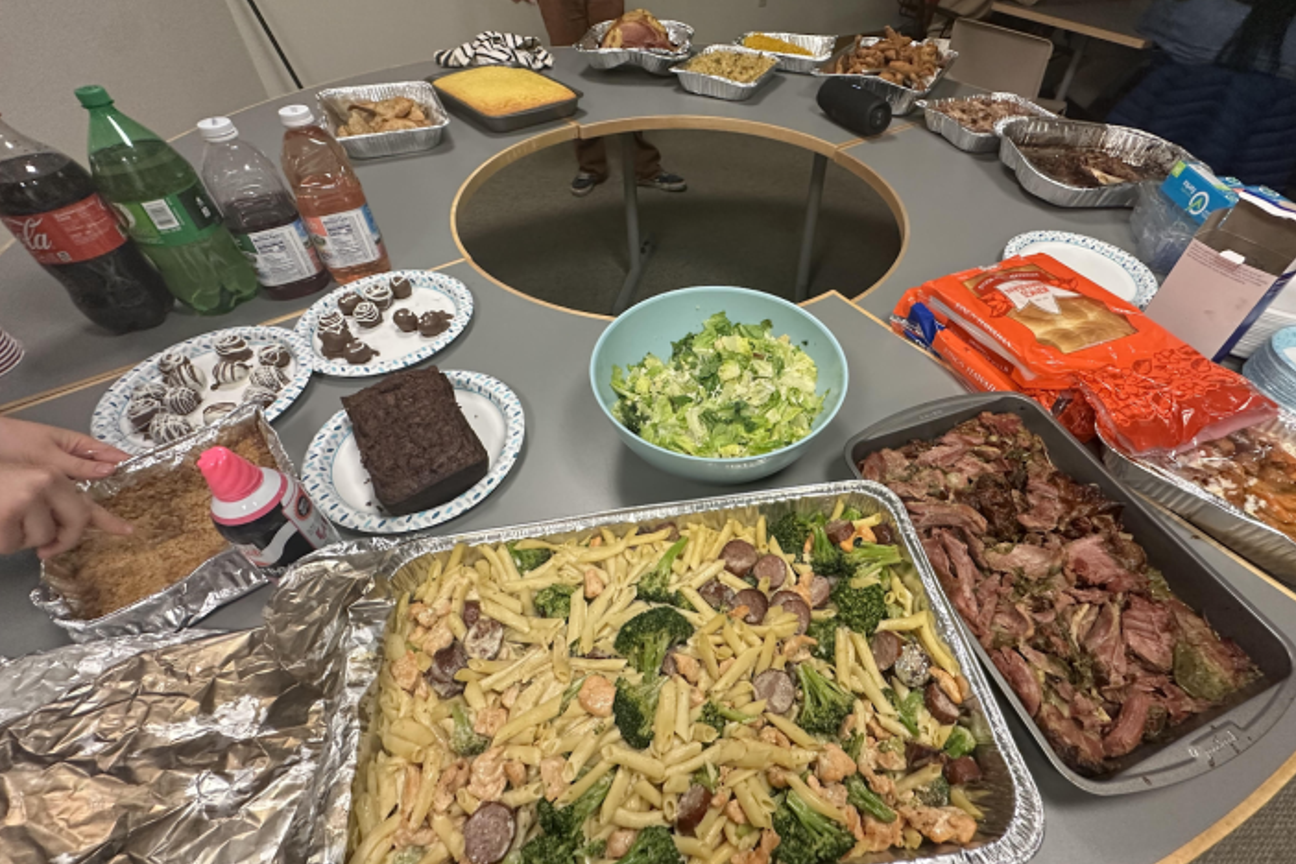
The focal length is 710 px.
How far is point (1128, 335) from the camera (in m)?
0.70
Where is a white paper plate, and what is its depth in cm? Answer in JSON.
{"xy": [355, 484], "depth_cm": 64.3}
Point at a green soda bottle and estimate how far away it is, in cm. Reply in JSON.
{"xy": [165, 209], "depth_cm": 70.5}
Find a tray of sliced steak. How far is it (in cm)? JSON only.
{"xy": [1082, 597], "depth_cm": 56.9}
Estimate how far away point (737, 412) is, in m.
0.67
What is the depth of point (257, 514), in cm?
48.5
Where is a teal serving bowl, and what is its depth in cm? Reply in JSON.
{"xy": [689, 318], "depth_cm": 76.3}
